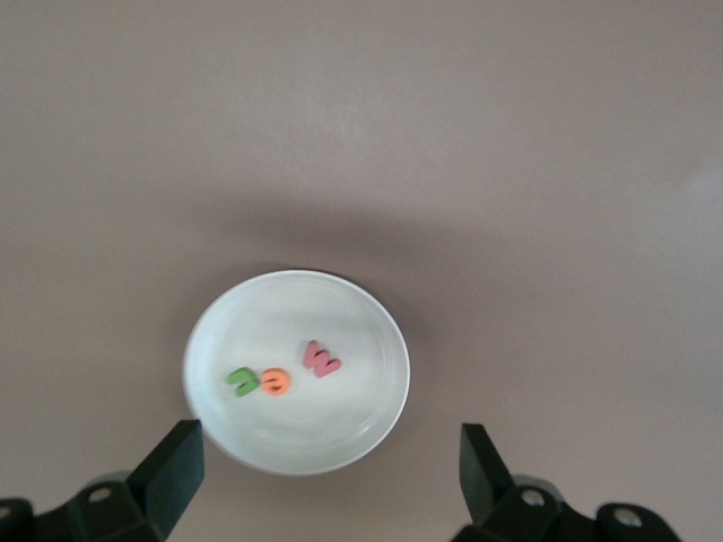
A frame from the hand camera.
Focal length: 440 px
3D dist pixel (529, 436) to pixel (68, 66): 526 mm
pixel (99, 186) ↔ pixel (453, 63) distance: 312 mm
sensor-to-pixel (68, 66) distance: 344 mm
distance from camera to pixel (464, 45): 352 mm
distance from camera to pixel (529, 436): 436 mm
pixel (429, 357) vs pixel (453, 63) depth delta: 58 mm
